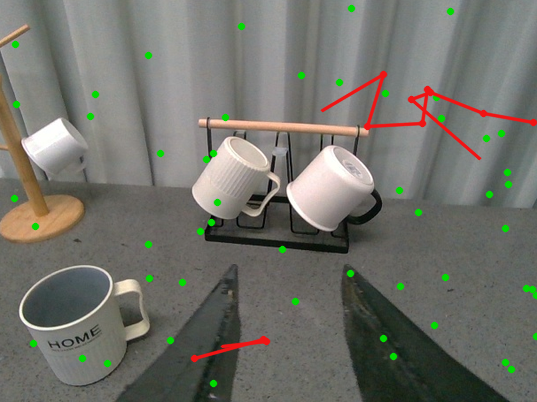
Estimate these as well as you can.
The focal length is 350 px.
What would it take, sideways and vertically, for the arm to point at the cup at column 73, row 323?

Left 166 millimetres and down 182 millimetres

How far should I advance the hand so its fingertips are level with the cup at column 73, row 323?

132 millimetres

